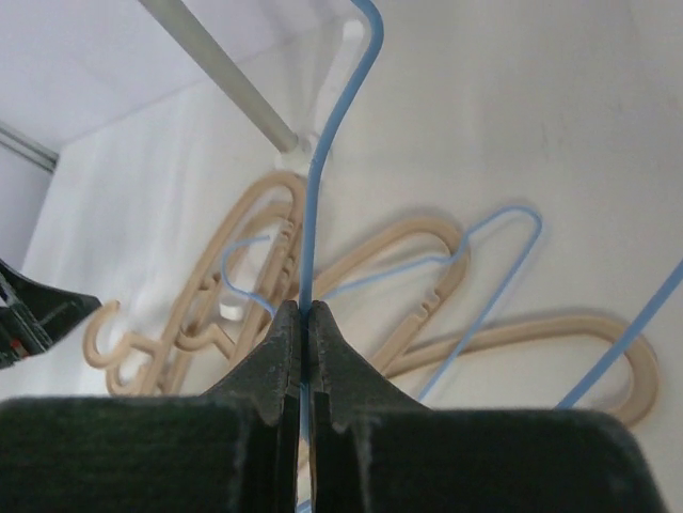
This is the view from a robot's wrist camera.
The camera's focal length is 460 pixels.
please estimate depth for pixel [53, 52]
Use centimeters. 64.6
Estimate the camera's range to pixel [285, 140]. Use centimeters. 46.3
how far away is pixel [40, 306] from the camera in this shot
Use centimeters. 40.7
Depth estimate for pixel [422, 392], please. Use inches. 14.0
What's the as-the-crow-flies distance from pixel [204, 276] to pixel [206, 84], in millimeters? 355
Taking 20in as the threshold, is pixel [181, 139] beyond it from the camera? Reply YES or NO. YES.
